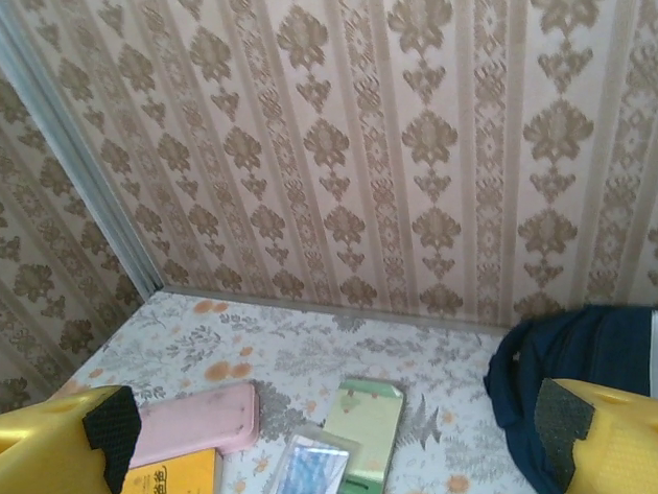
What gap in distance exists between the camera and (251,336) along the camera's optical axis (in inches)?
27.88

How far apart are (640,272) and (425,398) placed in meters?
0.315

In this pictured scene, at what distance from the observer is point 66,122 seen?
0.721 m

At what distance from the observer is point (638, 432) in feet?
0.208

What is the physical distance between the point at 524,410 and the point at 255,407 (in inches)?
13.29

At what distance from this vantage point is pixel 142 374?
687mm

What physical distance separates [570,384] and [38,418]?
10.3cm

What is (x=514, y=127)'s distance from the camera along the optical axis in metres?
0.460

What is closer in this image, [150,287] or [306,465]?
[306,465]

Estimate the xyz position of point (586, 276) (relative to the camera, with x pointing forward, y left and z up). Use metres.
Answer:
(0.533, -0.341, -0.039)

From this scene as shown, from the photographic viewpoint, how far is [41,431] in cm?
6.7

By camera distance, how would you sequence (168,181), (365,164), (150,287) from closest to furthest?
(365,164)
(168,181)
(150,287)

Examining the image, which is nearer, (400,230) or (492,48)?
(492,48)

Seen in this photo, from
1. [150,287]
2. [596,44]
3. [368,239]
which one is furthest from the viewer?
[150,287]

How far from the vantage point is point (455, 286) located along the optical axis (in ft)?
2.052

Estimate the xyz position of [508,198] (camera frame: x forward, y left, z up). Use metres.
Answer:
(0.512, -0.227, 0.061)

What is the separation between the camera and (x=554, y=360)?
1.560 ft

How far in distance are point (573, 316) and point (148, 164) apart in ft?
2.319

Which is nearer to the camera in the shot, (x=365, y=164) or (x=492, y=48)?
(x=492, y=48)

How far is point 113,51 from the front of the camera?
60.6 cm

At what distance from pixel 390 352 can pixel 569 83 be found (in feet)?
1.368

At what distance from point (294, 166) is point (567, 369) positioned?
0.441m

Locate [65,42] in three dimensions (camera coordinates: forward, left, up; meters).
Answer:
(0.628, 0.410, 0.318)
